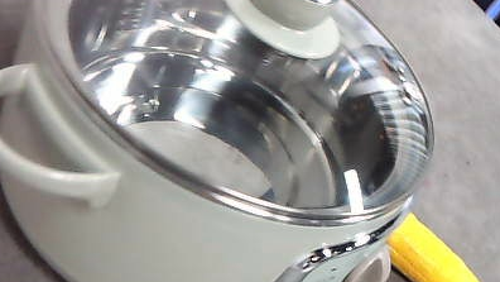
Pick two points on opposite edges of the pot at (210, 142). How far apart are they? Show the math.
Real size: about 21.2 cm
Edge pixels: (15, 60), (408, 202)
Apparent size = sqrt((408 - 15)^2 + (202 - 60)^2) = 418 px
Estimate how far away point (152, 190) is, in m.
0.256
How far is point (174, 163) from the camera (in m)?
0.254
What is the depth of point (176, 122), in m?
0.453
